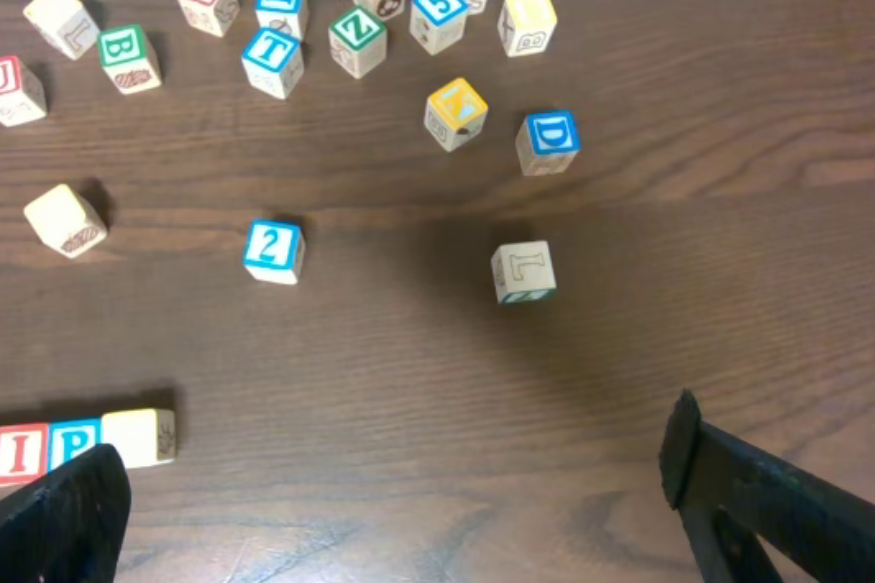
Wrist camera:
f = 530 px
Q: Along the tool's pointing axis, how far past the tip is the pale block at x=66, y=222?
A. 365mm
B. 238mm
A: B
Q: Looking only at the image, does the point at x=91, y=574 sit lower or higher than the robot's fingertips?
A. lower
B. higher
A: A
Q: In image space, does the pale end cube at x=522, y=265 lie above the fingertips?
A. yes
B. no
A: A
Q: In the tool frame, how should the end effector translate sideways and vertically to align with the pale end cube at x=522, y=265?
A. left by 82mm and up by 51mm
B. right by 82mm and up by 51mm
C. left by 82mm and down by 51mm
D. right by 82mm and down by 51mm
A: D
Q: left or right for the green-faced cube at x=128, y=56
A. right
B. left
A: B
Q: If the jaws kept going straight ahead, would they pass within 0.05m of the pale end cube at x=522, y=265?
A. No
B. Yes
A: A
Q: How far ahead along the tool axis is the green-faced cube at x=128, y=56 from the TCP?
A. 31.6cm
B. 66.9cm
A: A
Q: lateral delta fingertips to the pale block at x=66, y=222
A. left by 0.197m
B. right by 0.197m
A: A
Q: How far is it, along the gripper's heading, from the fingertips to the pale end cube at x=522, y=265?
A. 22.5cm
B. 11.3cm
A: A
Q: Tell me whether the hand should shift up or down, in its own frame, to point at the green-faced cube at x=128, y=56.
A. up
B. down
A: A
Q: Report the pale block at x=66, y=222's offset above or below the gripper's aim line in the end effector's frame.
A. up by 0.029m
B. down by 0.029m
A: B
